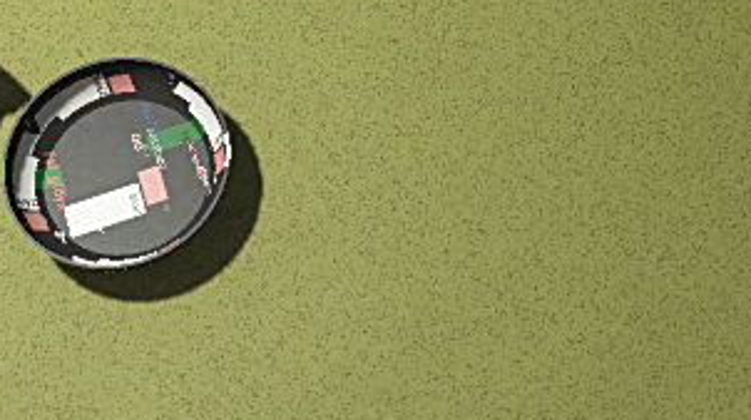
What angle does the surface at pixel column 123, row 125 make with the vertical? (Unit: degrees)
about 90°

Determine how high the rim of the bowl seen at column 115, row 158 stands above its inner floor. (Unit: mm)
about 23 millimeters

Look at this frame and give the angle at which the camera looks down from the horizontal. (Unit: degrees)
about 70°

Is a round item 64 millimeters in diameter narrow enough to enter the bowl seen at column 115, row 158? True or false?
true

